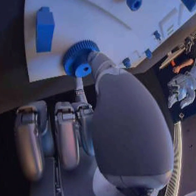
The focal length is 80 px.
Which of these two is further from the camera: the blue block seen at (44, 28), the gear seen at (81, 59)?
A: the gear
B: the blue block
A

What's farther from the viewpoint: the spot at pixel (119, 62) or the spot at pixel (117, 36)?
A: the spot at pixel (119, 62)
B: the spot at pixel (117, 36)
A

Estimate the distance that separates the blue block seen at (44, 28) and the gear seen at (81, 59).
A: 7 cm
B: 43 cm
C: 23 cm
D: 13 cm
A

Looking at this photo, is the spot at pixel (166, 34) or the spot at pixel (107, 13) farther from where the picture was taken?
A: the spot at pixel (166, 34)
B: the spot at pixel (107, 13)
A

What's the distance from my viewpoint to the spot at pixel (32, 41)?
A: 3 cm
B: 13 cm
C: 7 cm
C

The spot at pixel (73, 64) or the spot at pixel (101, 16): which one is farther away from the camera?
A: the spot at pixel (73, 64)
B: the spot at pixel (101, 16)
A

